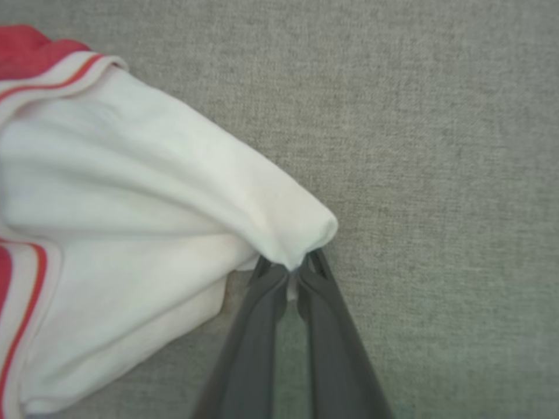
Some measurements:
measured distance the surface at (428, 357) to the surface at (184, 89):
4.7 inches
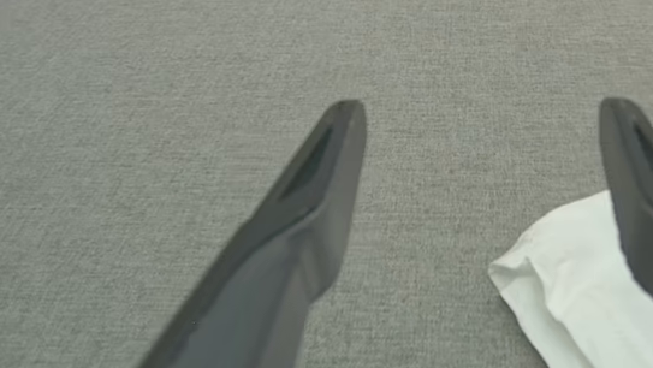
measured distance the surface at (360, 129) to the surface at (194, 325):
1.7 inches
